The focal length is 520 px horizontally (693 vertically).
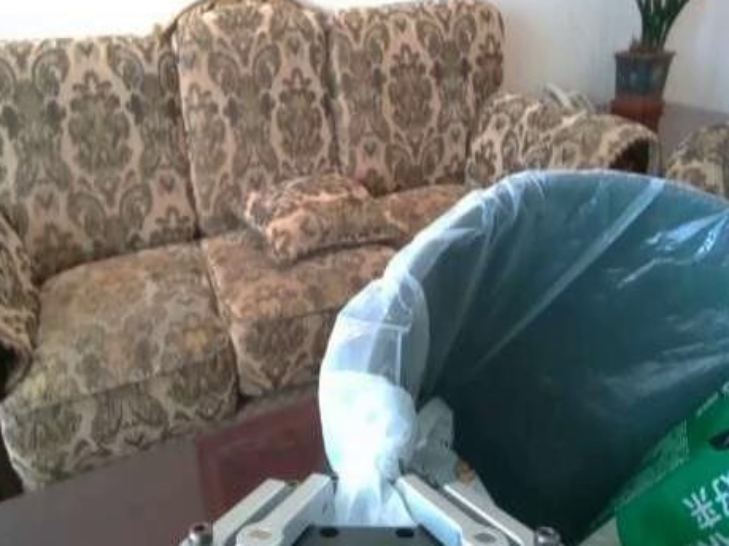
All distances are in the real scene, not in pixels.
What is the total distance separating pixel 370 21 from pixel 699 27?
1930 millimetres

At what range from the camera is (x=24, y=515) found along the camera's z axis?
0.744m

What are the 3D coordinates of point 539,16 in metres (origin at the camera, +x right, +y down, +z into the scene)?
(0.839, -0.934, 2.587)

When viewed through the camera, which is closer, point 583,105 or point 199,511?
point 199,511

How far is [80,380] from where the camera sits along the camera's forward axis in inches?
44.36

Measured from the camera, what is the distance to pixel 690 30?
2.801m

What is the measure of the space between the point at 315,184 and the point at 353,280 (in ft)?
1.172

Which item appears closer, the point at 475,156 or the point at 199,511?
the point at 199,511

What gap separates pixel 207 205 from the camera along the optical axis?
1.747 m

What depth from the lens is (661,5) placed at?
99.16 inches

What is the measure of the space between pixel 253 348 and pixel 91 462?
16.93 inches

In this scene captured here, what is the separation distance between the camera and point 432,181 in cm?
208.0

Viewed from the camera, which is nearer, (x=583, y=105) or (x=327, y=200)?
(x=327, y=200)

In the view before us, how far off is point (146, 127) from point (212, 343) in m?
0.707

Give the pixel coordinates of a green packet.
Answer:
[728,497]

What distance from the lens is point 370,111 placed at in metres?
1.945

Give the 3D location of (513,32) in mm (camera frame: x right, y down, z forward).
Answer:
(707, -866, 2548)

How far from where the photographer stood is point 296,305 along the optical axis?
4.337 ft
